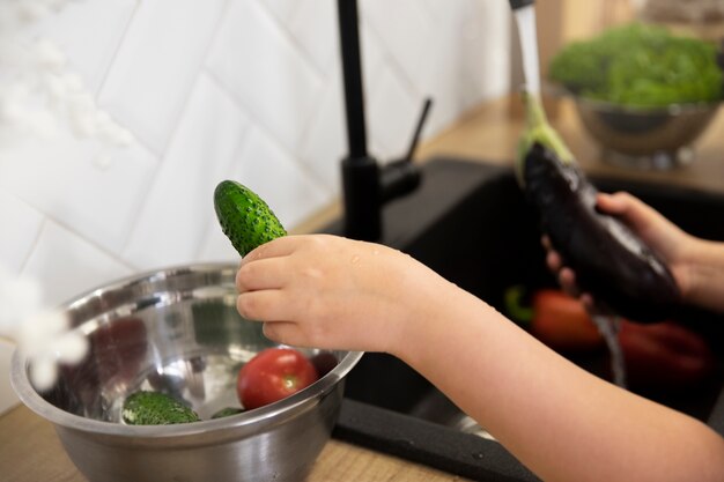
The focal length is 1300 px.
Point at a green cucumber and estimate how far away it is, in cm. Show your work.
Pixel: (155, 409)
Endpoints: (123, 407), (198, 415)
Size in the image = sqrt((198 - 123)^2 + (415 - 407)^2) = 75 px
Physical size ≈ 5.6 cm
Distance from the camera = focal length * physical size / size in the image = 1300 * 5.6 / 75 = 97.1 cm
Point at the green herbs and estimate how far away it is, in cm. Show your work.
Pixel: (641, 67)
Endpoints: (551, 65), (719, 72)
Size in the image = sqrt((719 - 551)^2 + (72 - 65)^2) = 168 px
Physical size ≈ 18.8 cm
Distance from the camera = focal length * physical size / size in the image = 1300 * 18.8 / 168 = 145.5 cm
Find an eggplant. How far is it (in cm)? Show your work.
Pixel: (590, 229)
Endpoints: (525, 95), (655, 321)
Size in the image = sqrt((655 - 525)^2 + (321 - 95)^2) = 261 px
Physical size ≈ 24.2 cm
Distance from the camera = focal length * physical size / size in the image = 1300 * 24.2 / 261 = 120.5 cm
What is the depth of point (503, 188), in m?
1.460
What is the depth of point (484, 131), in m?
1.636
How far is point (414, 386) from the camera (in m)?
1.294
